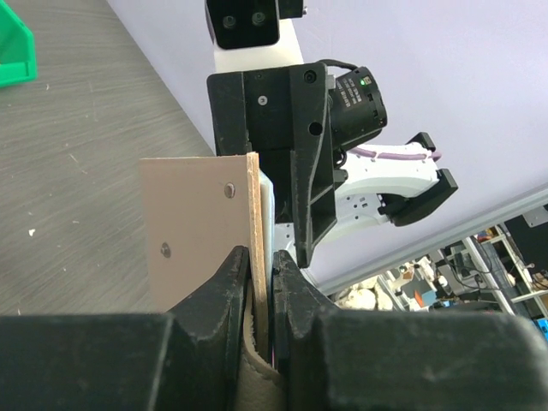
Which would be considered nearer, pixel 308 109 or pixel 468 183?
pixel 308 109

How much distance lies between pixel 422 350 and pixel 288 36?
0.770 ft

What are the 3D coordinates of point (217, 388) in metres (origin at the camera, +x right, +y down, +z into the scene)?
(-0.009, 0.030, 0.060)

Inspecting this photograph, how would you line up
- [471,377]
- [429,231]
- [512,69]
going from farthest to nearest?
[429,231], [512,69], [471,377]

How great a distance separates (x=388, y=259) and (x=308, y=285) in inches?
34.20

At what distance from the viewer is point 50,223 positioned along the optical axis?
49.2 centimetres

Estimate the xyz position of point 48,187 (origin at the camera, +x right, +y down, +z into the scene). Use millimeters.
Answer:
(-321, -26, 515)

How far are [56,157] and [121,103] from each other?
0.736ft

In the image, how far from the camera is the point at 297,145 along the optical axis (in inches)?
8.27

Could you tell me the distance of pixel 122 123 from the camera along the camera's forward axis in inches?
27.71

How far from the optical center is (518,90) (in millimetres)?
724

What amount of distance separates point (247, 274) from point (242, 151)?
4.35 inches

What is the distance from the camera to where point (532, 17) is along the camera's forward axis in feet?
2.23

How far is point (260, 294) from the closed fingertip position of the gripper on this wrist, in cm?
2.8

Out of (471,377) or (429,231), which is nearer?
(471,377)

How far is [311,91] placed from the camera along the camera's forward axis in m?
0.22

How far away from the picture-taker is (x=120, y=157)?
65.6cm

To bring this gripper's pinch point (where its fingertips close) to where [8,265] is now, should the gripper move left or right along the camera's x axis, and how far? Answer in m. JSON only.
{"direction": "left", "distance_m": 0.308}

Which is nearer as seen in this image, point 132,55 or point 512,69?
point 512,69

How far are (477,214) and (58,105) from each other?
0.86 metres

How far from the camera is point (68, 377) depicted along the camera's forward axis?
0.03 meters

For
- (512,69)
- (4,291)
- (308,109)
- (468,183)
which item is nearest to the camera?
(308,109)

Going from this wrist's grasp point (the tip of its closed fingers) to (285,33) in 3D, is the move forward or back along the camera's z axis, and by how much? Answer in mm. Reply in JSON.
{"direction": "forward", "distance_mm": 84}

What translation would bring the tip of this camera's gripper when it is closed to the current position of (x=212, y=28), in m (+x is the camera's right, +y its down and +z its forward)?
(-0.031, -0.126, 0.074)

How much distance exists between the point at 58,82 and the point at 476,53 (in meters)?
0.77

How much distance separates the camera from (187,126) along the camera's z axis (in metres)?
0.89

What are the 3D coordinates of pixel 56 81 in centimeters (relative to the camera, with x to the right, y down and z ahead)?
(-37.2, -21.1, 61.7)
